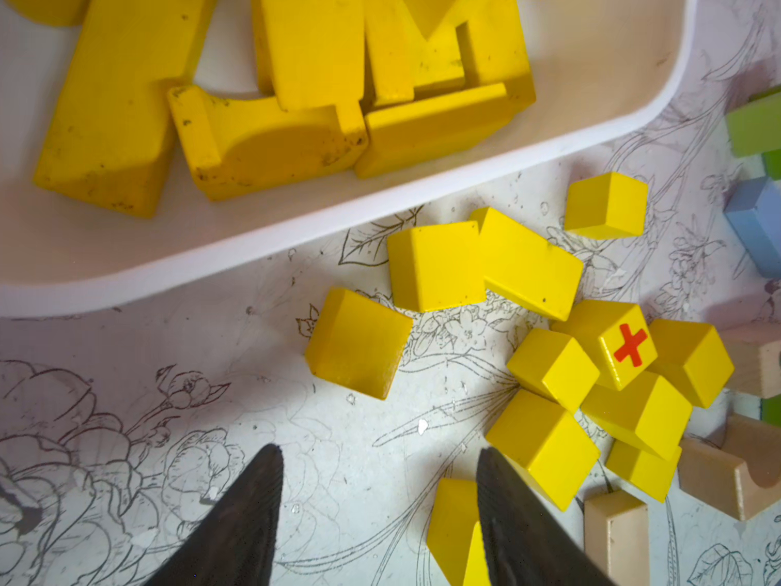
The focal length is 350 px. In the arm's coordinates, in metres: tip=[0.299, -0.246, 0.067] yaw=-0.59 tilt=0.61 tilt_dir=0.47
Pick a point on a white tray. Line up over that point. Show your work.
White tray: at (18, 238)
Spot straight below the gripper: (339, 403)
Gap right in the picture ≈ -0.094 m
Gap up in the picture ≈ 0.058 m
Picture right, in the arm's axes = (cos(yaw), sin(yaw)) = (cos(-0.59), sin(-0.59)) = (0.831, -0.556)
Picture up, in the arm's axes = (-sin(yaw), cos(yaw)) = (0.556, 0.831)
Move = gap right * picture right + gap up * picture up = -0.094 * (0.831, -0.556) + 0.058 * (0.556, 0.831) = (-0.046, 0.100) m
New position = tip + move = (0.299, -0.246) + (-0.046, 0.100) = (0.253, -0.146) m
Distance to move = sqrt((-0.046)^2 + 0.100^2) = 0.110 m
Lined up before moving (within 0.02 m)? 0.110 >= 0.02, so no
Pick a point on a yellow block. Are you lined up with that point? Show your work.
Yellow block: at (359, 337)
Spot straight below the gripper: (339, 403)
Gap right in the picture ≈ 0.001 m
Gap up in the picture ≈ 0.029 m
Picture right, in the arm's axes = (cos(yaw), sin(yaw)) = (cos(-0.59), sin(-0.59)) = (0.831, -0.556)
Picture up, in the arm's axes = (-sin(yaw), cos(yaw)) = (0.556, 0.831)
Move = gap right * picture right + gap up * picture up = 0.001 * (0.831, -0.556) + 0.029 * (0.556, 0.831) = (0.017, 0.024) m
New position = tip + move = (0.299, -0.246) + (0.017, 0.024) = (0.316, -0.222) m
Distance to move = sqrt(0.017^2 + 0.024^2) = 0.029 m
Lined up (within 0.02 m)? 0.029 >= 0.02, so no
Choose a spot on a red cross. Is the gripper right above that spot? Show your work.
Red cross: at (631, 339)
Spot straight below the gripper: (339, 403)
Gap right in the picture ≈ 0.132 m
Gap up in the picture ≈ 0.024 m
Picture right, in the arm's axes = (cos(yaw), sin(yaw)) = (cos(-0.59), sin(-0.59)) = (0.831, -0.556)
Picture up, in the arm's axes = (-sin(yaw), cos(yaw)) = (0.556, 0.831)
Move = gap right * picture right + gap up * picture up = 0.132 * (0.831, -0.556) + 0.024 * (0.556, 0.831) = (0.123, -0.053) m
New position = tip + move = (0.299, -0.246) + (0.123, -0.053) = (0.422, -0.299) m
Distance to move = sqrt(0.123^2 + (-0.053)^2) = 0.134 m
Lined up (within 0.02 m)? 0.134 >= 0.02, so no
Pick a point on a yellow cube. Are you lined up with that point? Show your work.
Yellow cube: at (607, 199)
Spot straight below the gripper: (339, 403)
Gap right in the picture ≈ 0.123 m
Gap up in the picture ≈ 0.086 m
Picture right, in the arm's axes = (cos(yaw), sin(yaw)) = (cos(-0.59), sin(-0.59)) = (0.831, -0.556)
Picture up, in the arm's axes = (-sin(yaw), cos(yaw)) = (0.556, 0.831)
Move = gap right * picture right + gap up * picture up = 0.123 * (0.831, -0.556) + 0.086 * (0.556, 0.831) = (0.150, 0.003) m
New position = tip + move = (0.299, -0.246) + (0.150, 0.003) = (0.449, -0.243) m
Distance to move = sqrt(0.150^2 + 0.003^2) = 0.150 m
Lined up (within 0.02 m)? 0.150 >= 0.02, so no
